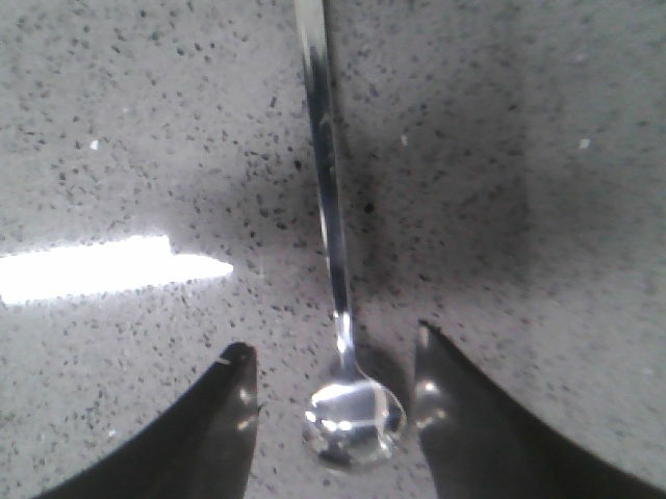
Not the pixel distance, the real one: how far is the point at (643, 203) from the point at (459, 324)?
7.4 cm
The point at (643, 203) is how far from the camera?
17.4 cm
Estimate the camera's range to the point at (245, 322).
17.4 cm
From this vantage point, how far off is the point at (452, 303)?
17.8 cm
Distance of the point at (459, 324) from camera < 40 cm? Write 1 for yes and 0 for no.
1
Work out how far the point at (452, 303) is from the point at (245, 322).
7.1 cm
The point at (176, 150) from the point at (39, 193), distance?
4.5 cm
